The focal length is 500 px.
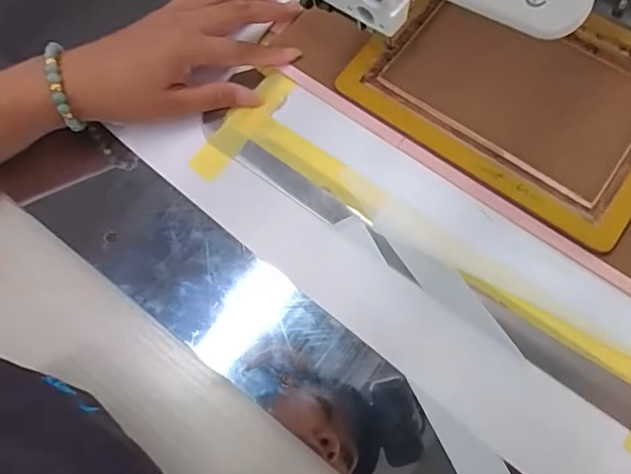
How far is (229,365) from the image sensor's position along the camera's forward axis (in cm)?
33.6

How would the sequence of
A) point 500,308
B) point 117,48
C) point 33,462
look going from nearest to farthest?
point 33,462 < point 500,308 < point 117,48

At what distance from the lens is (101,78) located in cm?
35.0

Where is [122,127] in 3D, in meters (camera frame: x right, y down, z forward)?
(-0.136, -0.079, 0.376)

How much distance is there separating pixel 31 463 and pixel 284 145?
23.6cm

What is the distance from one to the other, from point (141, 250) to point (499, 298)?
0.807 feet

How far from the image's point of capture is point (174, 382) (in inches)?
13.73

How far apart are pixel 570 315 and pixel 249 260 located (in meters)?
0.213

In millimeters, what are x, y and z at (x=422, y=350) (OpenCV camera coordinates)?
(70, 73, 320)

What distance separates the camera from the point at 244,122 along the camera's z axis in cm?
38.2

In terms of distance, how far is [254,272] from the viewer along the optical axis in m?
0.344

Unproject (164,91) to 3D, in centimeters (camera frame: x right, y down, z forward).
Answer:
(-10.4, -10.2, 36.3)

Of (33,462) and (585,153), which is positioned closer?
(33,462)

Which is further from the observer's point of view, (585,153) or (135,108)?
(135,108)

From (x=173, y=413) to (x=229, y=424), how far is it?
4.1 centimetres

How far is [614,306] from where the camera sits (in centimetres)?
29.7

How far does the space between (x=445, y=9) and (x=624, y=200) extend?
0.197 m

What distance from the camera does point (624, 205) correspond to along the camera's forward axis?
0.314 m

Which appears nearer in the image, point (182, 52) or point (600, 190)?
point (600, 190)

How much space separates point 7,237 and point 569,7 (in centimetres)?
39.5

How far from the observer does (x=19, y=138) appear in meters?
0.376

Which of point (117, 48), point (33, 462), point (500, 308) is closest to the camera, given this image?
point (33, 462)

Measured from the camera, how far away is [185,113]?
0.378 meters
